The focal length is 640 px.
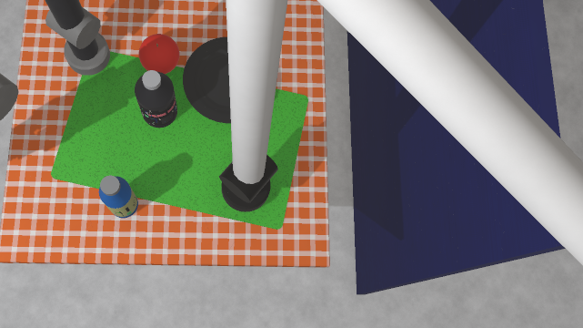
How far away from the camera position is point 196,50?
3.999 ft

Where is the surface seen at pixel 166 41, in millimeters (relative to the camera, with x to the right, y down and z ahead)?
(-229, -225, 1164)

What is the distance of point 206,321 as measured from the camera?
1.848m

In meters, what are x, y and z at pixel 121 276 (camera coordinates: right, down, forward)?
(-0.494, 0.327, 1.850)

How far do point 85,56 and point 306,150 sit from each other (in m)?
0.443

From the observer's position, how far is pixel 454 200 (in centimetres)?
114.5

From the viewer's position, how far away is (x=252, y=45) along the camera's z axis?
1.828ft

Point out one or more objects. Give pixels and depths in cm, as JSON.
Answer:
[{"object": "bottle", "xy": [118, 196], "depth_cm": 101.5}]

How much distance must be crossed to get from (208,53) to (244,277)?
0.860 meters

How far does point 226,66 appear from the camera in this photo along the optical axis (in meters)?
1.230

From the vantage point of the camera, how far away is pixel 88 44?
109.5 cm

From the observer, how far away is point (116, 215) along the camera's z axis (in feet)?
3.679

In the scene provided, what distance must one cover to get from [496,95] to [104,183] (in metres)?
0.706

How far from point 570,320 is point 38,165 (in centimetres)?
159.2

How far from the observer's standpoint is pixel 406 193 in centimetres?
143.4
